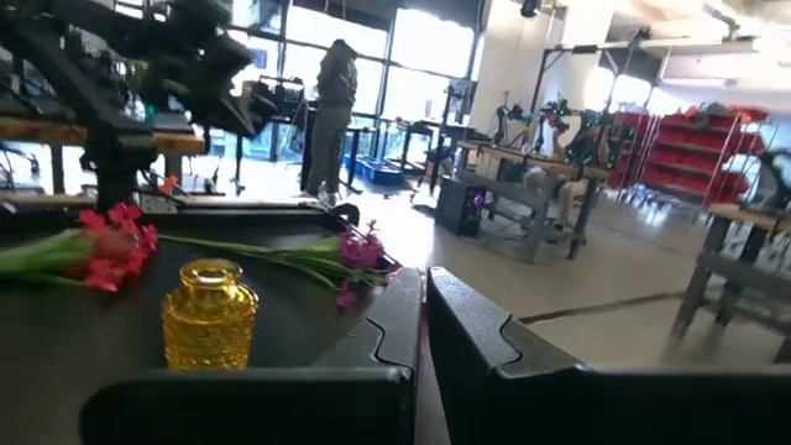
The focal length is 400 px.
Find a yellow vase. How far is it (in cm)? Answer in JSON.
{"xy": [210, 308], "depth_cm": 32.4}
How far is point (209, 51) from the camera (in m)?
0.518
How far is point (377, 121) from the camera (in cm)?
523.1
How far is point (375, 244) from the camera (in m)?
0.603
